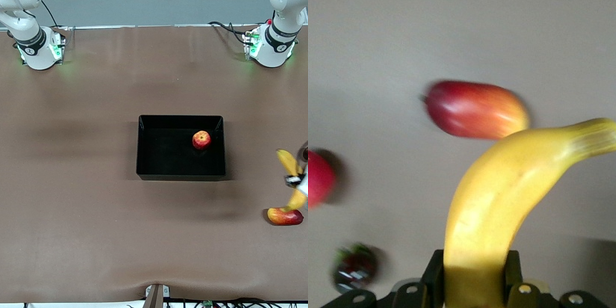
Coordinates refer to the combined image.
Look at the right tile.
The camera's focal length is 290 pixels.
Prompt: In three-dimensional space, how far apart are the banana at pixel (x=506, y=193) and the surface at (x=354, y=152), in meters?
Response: About 0.333 m, straight-line.

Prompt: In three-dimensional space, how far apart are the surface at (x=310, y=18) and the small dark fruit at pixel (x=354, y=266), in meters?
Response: About 0.326 m, straight-line.

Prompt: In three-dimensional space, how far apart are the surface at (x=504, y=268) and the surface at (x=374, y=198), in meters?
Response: About 0.315 m, straight-line.

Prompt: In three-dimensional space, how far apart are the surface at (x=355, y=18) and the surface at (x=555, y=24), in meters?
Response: About 0.247 m, straight-line.

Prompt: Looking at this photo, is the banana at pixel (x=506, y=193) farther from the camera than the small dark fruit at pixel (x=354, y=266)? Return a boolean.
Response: false

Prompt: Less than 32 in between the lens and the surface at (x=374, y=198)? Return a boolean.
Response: true

